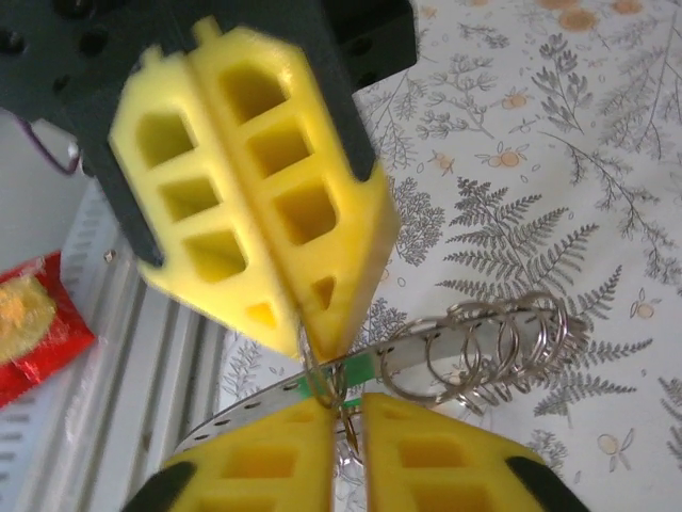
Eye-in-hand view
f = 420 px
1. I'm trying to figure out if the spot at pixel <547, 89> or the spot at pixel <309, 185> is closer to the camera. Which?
The spot at pixel <309, 185>.
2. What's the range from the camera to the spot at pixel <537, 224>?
25.7 cm.
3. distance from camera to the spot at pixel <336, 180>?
7.6 cm.
